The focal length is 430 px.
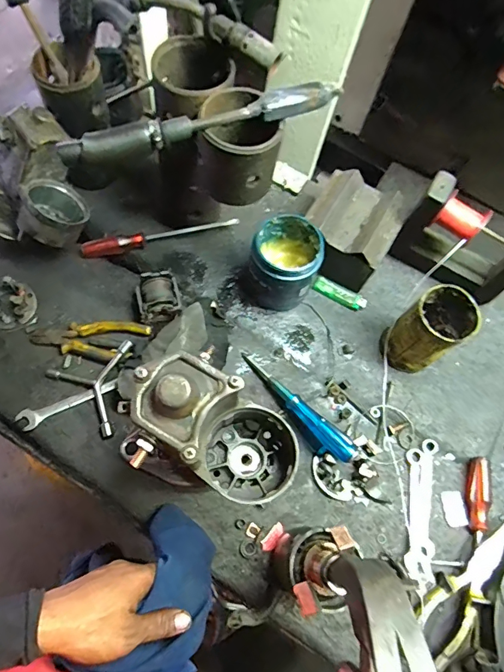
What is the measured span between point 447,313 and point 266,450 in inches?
13.14

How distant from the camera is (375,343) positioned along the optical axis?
634 millimetres

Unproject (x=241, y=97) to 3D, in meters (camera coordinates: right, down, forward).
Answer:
(-0.013, -0.251, 0.478)

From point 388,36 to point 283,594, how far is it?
1.012 meters

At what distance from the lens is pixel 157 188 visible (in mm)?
649

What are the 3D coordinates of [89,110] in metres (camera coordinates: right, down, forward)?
(-0.211, -0.288, 0.566)

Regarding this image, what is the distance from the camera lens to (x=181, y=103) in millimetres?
473

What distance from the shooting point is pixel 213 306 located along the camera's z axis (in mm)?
596

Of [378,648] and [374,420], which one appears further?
[374,420]

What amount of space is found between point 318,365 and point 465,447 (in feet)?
0.728

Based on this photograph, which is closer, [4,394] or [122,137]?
[122,137]

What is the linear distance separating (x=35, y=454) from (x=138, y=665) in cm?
29.3

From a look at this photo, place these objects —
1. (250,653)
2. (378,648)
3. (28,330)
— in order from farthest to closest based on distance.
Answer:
(250,653) → (28,330) → (378,648)

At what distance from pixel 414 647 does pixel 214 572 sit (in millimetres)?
305

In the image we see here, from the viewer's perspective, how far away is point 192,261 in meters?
0.656

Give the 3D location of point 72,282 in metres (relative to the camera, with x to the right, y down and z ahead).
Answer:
(-0.265, -0.077, 0.625)

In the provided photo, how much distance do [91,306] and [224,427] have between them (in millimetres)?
337

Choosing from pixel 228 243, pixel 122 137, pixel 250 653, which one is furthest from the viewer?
pixel 250 653

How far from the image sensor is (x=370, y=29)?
87.4 cm

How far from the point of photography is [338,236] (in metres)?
0.603

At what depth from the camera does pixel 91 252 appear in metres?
0.639

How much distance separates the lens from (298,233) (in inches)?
24.24

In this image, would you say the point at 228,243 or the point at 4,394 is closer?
the point at 4,394
